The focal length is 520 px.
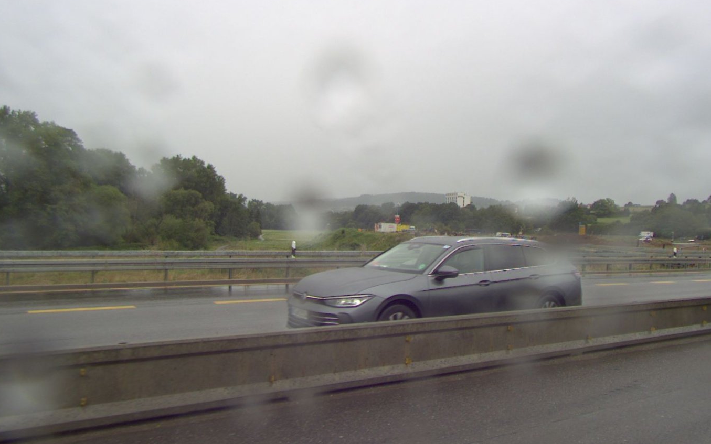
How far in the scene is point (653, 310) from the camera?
25.3 feet

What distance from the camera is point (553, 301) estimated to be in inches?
306

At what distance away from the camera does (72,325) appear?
1368cm

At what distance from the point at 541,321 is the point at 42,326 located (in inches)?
500

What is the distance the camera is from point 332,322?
6956 mm

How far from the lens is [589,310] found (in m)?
6.91

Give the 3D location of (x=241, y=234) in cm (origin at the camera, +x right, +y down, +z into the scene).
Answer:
(-371, 38, 1663)

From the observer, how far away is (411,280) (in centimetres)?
670

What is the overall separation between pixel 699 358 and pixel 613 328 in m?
1.42

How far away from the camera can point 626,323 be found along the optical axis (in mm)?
7393

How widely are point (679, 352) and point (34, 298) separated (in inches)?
559

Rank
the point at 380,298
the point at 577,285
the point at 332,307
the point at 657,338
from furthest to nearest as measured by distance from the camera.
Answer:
1. the point at 577,285
2. the point at 657,338
3. the point at 332,307
4. the point at 380,298

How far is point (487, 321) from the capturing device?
5.95 m

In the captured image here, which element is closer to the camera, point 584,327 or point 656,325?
point 584,327

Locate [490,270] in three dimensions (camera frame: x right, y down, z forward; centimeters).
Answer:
(184, 63, 708)

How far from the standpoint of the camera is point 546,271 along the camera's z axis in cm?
784

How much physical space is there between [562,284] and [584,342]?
1.28 m

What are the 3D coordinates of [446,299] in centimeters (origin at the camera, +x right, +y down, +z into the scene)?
(122, 100, 700)

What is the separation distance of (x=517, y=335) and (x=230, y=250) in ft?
38.4

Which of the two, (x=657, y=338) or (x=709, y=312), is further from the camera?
(x=709, y=312)

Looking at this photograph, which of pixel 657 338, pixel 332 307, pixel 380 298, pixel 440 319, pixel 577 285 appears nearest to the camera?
pixel 440 319

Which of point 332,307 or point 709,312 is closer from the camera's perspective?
point 332,307

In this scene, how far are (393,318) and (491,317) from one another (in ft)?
4.52
